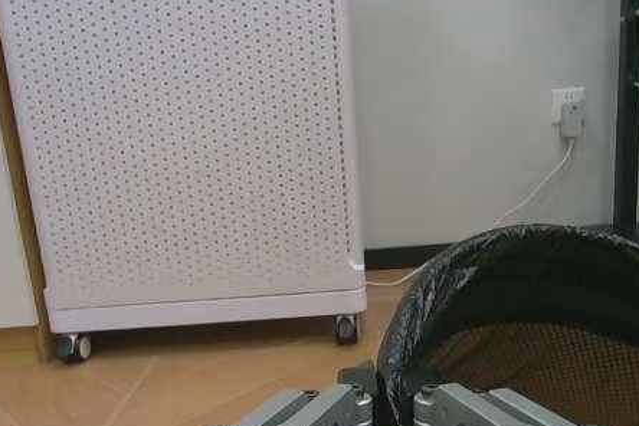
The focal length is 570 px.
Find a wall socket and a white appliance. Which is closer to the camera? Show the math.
Wall socket: at (567, 95), depth: about 139.8 cm
White appliance: at (174, 32), depth: about 88.0 cm
Depths: 88.0 < 139.8
Answer: white appliance
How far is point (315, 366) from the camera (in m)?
0.926
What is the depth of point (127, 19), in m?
0.873
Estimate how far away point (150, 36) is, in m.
0.880
